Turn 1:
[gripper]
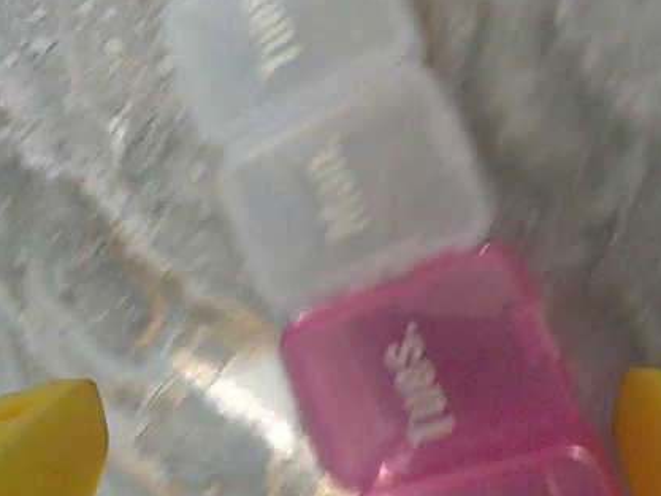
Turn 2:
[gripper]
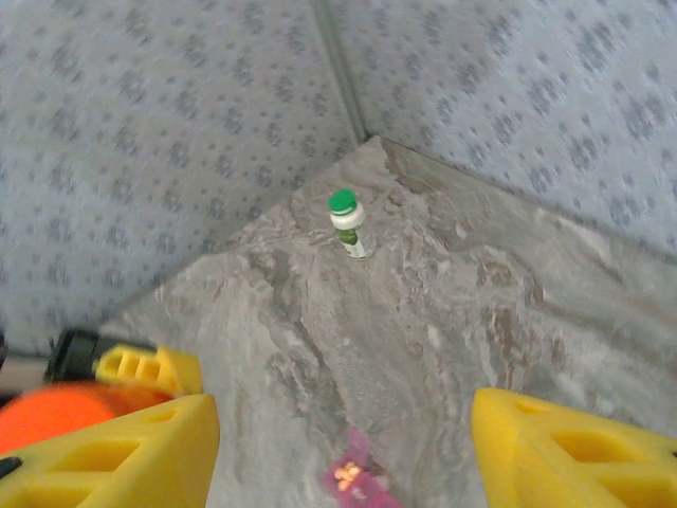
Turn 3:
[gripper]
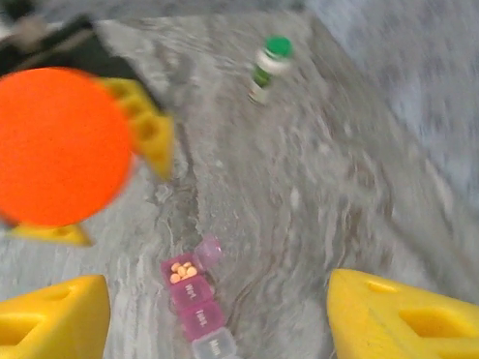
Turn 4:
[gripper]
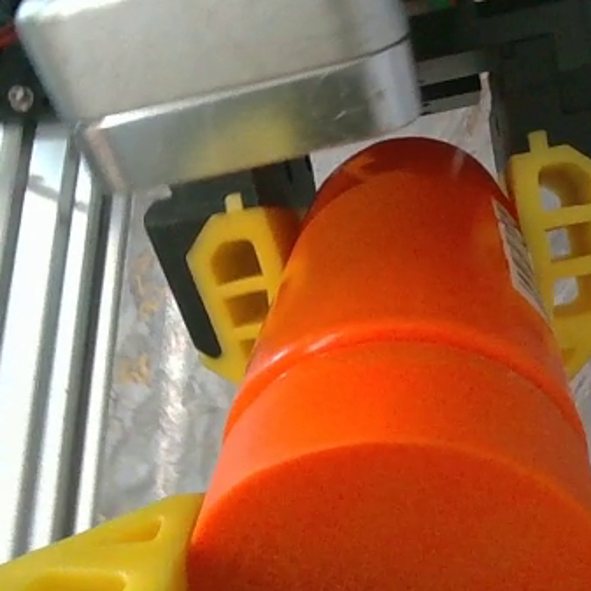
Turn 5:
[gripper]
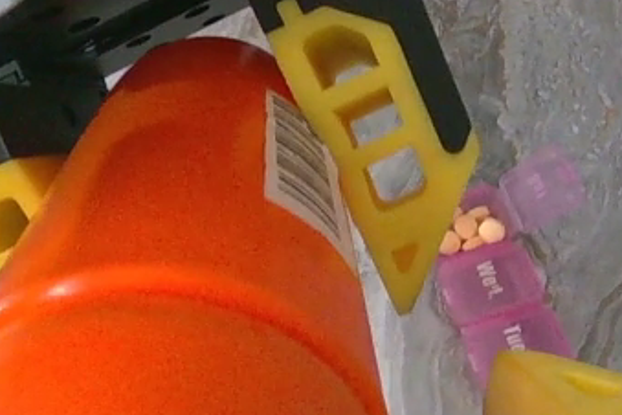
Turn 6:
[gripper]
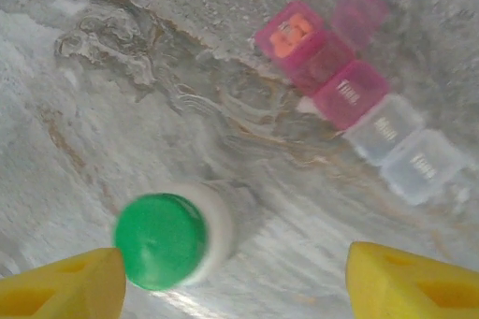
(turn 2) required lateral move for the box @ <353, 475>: right
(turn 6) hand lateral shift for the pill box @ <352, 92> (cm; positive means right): +7
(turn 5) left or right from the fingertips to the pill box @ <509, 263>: right
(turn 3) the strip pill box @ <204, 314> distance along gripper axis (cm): 20
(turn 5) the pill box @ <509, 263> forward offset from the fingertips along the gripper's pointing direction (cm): 18
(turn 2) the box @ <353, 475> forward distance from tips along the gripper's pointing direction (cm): 21
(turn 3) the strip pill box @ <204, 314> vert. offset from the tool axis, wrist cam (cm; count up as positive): -25
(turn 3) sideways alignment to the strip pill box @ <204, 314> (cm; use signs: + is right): -1
